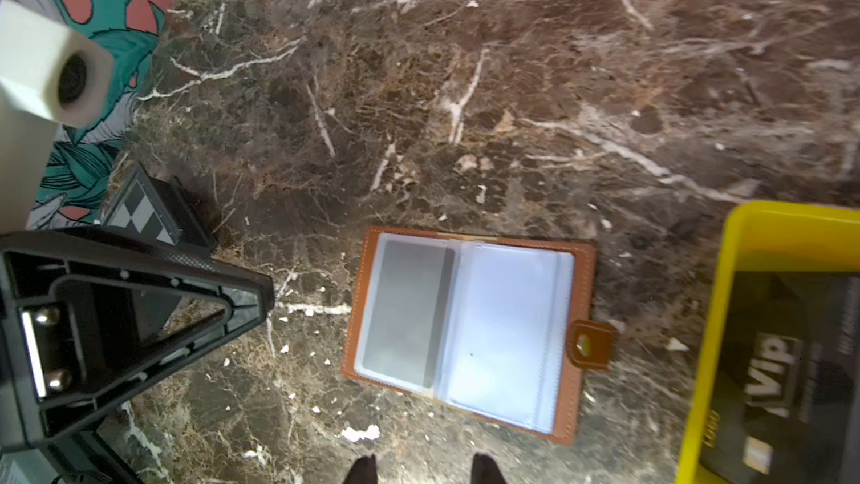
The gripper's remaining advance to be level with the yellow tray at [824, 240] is 8 cm.
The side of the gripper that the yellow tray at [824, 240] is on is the right.
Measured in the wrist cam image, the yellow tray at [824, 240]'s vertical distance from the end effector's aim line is 2 cm up.
